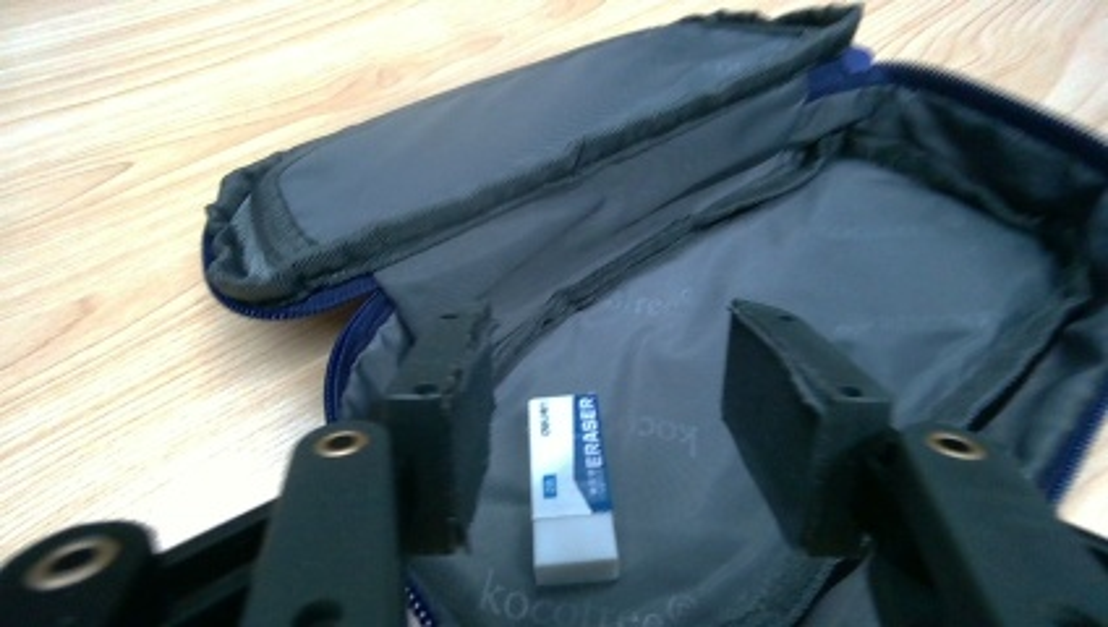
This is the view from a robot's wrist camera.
width (the eraser)	1.7 cm
the eraser span	4.2 cm
range to the eraser	12.3 cm
